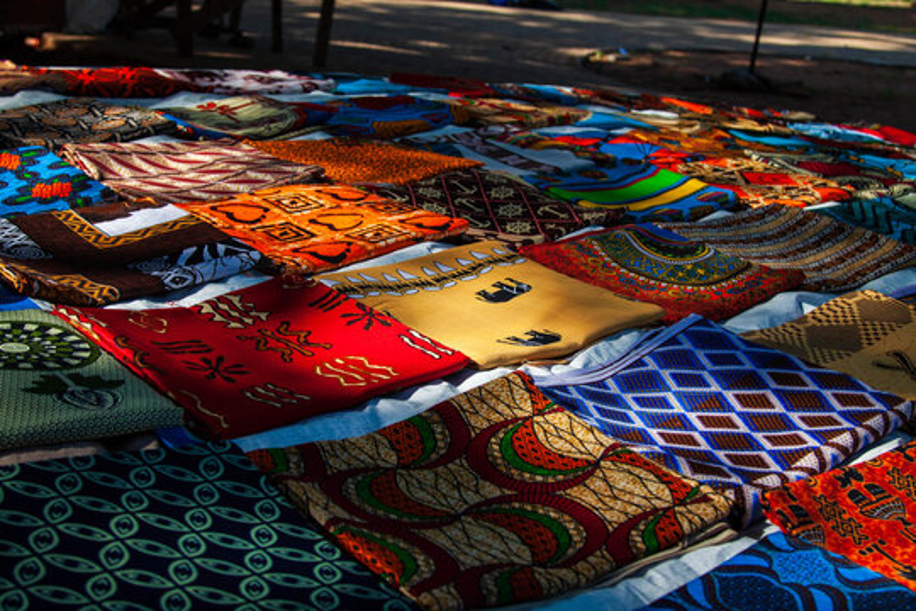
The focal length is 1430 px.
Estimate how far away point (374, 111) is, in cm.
280.1
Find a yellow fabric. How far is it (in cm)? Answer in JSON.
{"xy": [492, 302], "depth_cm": 178.0}
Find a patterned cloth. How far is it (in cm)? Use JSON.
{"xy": [267, 353], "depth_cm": 158.0}
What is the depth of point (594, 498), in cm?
139.8
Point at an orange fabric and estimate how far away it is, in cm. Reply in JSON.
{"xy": [365, 160], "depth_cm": 240.7}
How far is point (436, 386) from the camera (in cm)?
158.4
